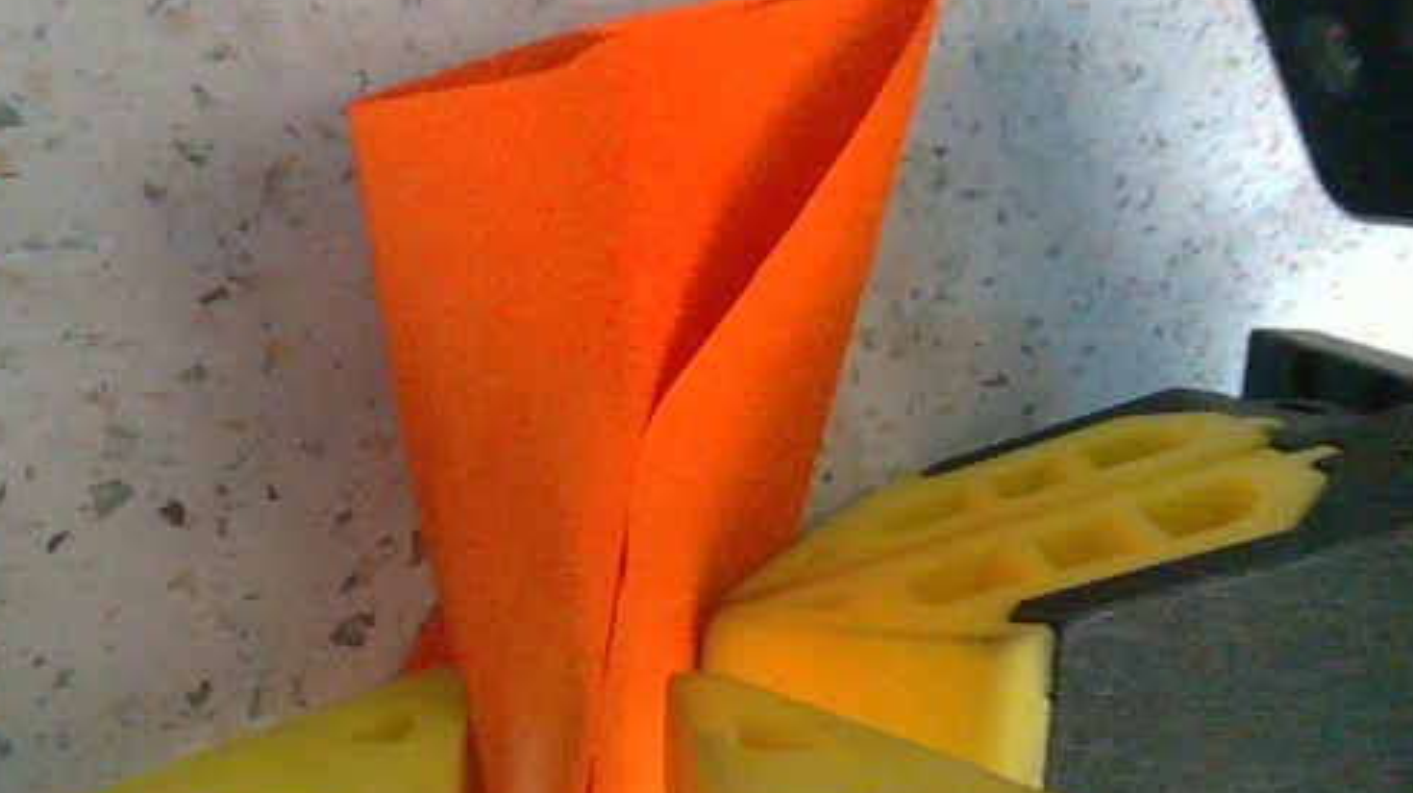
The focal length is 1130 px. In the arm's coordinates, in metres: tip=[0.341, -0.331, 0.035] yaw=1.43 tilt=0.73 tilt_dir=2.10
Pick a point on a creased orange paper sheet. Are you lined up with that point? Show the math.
Creased orange paper sheet: at (627, 214)
Spot straight below the gripper: (543, 715)
Error right in the image ≈ 0.014 m
Error up in the image ≈ 0.043 m
Image right, in the arm's axes = (cos(yaw), sin(yaw)) = (cos(1.43), sin(1.43)) = (0.140, 0.990)
Image up, in the arm's axes = (-sin(yaw), cos(yaw)) = (-0.990, 0.140)
Move = error right * image right + error up * image up = 0.014 * (0.140, 0.990) + 0.043 * (-0.990, 0.140) = (-0.041, 0.020) m
Target = tip + move = (0.341, -0.331) + (-0.041, 0.020) = (0.300, -0.311) m
Length of the move = sqrt((-0.041)^2 + 0.020^2) = 0.046 m
Lined up (within 0.02 m)? 0.046 >= 0.02, so no
